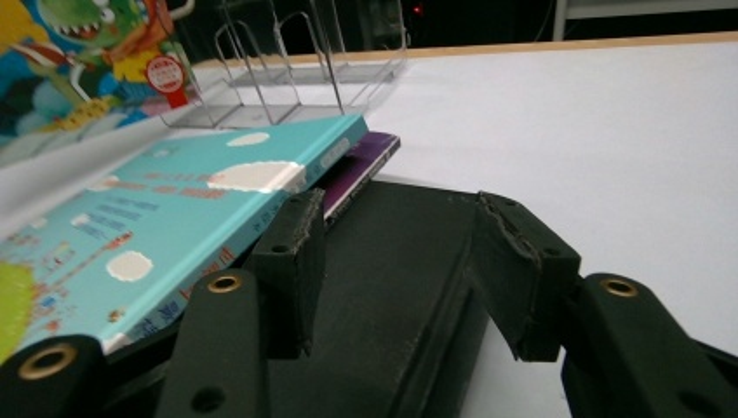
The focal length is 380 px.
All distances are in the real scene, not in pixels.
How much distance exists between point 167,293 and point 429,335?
8.7 centimetres

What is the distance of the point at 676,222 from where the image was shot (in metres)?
0.18

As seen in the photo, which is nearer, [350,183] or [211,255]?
[211,255]

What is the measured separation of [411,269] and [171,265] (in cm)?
8.9

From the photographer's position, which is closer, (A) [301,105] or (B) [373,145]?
(B) [373,145]

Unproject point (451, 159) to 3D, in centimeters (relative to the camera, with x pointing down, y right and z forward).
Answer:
(-3.4, 5.7, 26.1)

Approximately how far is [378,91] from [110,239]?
10.43 inches

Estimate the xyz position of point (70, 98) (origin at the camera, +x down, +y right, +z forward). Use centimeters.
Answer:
(-9.9, -26.7, 33.7)

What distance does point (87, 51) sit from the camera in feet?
1.10

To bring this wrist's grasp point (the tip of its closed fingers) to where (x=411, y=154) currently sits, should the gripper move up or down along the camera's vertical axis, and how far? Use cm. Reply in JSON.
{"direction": "up", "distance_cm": 4.6}

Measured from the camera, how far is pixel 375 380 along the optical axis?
11.6cm

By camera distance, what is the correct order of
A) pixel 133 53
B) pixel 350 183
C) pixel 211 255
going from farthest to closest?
pixel 133 53, pixel 350 183, pixel 211 255

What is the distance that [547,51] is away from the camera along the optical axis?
361 mm

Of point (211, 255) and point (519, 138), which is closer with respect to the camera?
point (211, 255)

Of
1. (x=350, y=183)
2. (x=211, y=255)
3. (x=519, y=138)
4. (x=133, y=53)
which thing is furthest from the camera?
(x=133, y=53)

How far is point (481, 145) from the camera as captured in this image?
10.43 inches

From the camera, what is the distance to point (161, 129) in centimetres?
41.9

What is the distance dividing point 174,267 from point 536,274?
120 millimetres

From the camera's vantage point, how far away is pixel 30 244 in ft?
0.80

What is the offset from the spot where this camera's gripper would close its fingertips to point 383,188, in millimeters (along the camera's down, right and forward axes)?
(-16, -1, 74)

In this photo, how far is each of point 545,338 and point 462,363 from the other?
0.05 m

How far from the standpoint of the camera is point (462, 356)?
4.92 inches

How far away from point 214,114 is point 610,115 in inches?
14.38

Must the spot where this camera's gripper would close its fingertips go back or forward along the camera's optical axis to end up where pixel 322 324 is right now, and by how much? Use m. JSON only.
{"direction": "forward", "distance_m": 0.023}

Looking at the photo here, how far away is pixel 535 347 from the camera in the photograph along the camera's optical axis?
0.08 meters

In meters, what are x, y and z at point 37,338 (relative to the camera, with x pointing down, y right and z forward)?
(0.047, -0.119, 0.135)

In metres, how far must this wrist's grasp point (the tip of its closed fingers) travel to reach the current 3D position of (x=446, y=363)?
0.04
